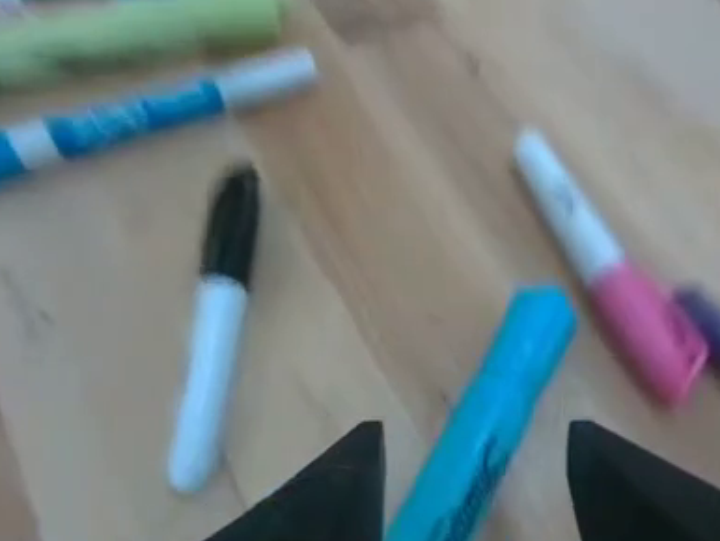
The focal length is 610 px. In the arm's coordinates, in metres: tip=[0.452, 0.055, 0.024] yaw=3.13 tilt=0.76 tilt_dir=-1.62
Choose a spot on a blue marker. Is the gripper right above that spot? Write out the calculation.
Blue marker: at (429, 532)
Going straight down, the gripper lands at: (462, 464)
Offset right in the image ≈ -0.007 m
Offset up in the image ≈ -0.014 m
Image right, in the arm's axes = (cos(yaw), sin(yaw)) = (cos(3.13), sin(3.13)) = (-1.000, 0.012)
Image up, in the arm's axes = (-sin(yaw), cos(yaw)) = (-0.012, -1.000)
Move = offset right × image right + offset up × image up = -0.007 × (-1.000, 0.012) + (-0.014) × (-0.012, -1.000) = (0.007, 0.014) m
New position = tip + move = (0.452, 0.055) + (0.007, 0.014) = (0.459, 0.069) m
Length of the move = √(0.007² + 0.014²) = 0.016 m
Lined up (within 0.02 m)? 0.016 < 0.02, so yes
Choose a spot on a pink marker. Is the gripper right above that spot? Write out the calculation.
Pink marker: at (653, 334)
Going straight down, the gripper lands at: (462, 464)
Offset right in the image ≈ 0.050 m
Offset up in the image ≈ 0.034 m
Image right, in the arm's axes = (cos(yaw), sin(yaw)) = (cos(3.13), sin(3.13)) = (-1.000, 0.012)
Image up, in the arm's axes = (-sin(yaw), cos(yaw)) = (-0.012, -1.000)
Move = offset right × image right + offset up × image up = 0.050 × (-1.000, 0.012) + 0.034 × (-0.012, -1.000) = (-0.050, -0.033) m
New position = tip + move = (0.452, 0.055) + (-0.050, -0.033) = (0.402, 0.022) m
Length of the move = √((-0.050)² + (-0.033)²) = 0.060 m
Lined up (within 0.02 m)? 0.060 ≥ 0.02, so no
